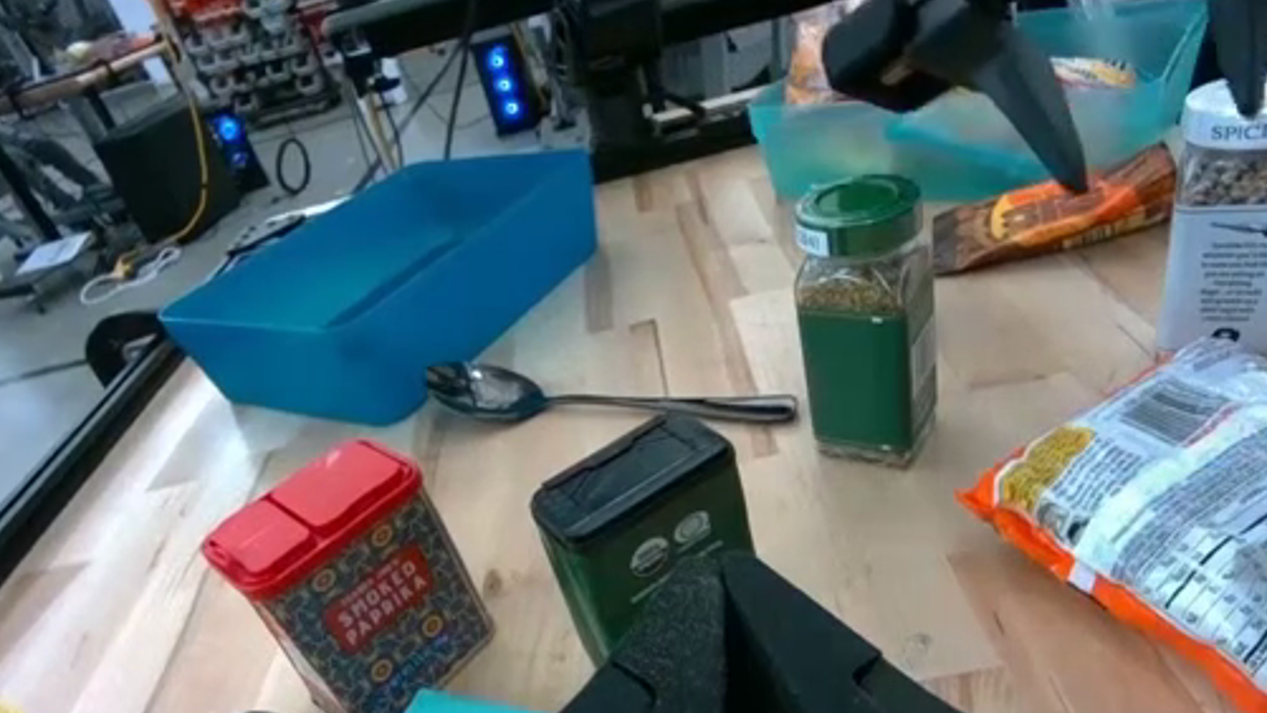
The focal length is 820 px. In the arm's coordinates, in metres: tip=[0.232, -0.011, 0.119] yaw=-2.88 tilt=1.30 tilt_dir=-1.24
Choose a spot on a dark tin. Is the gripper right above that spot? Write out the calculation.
Dark tin: pixel (643, 529)
Going straight down, the gripper lands: below the image
Offset right in the image ≈ -0.026 m
Offset up in the image ≈ 0.096 m
Image right, in the arm's axes = (cos(yaw), sin(yaw)) = (cos(-2.88), sin(-2.88)) = (-0.966, -0.259)
Image up, in the arm's axes = (-sin(yaw), cos(yaw)) = (0.259, -0.966)
Move = offset right × image right + offset up × image up = -0.026 × (-0.966, -0.259) + 0.096 × (0.259, -0.966) = (0.050, -0.086) m
Goal = tip + move = (0.232, -0.011) + (0.050, -0.086) = (0.282, -0.097) m
Distance to move = √(0.050² + (-0.086)²) = 0.099 m
Lined up (within 0.02 m)? 0.099 ≥ 0.02, so no
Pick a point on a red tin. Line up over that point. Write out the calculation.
Red tin: pixel (347, 590)
Going straight down, the gripper lands: below the image
Offset right in the image ≈ -0.125 m
Offset up in the image ≈ 0.106 m
Image right, in the arm's axes = (cos(yaw), sin(yaw)) = (cos(-2.88), sin(-2.88)) = (-0.966, -0.259)
Image up, in the arm's axes = (-sin(yaw), cos(yaw)) = (0.259, -0.966)
Move = offset right × image right + offset up × image up = -0.125 × (-0.966, -0.259) + 0.106 × (0.259, -0.966) = (0.148, -0.070) m
Goal = tip + move = (0.232, -0.011) + (0.148, -0.070) = (0.380, -0.081) m
Distance to move = √(0.148² + (-0.070)²) = 0.164 m
Lined up already (within 0.02 m)? 0.164 ≥ 0.02, so no
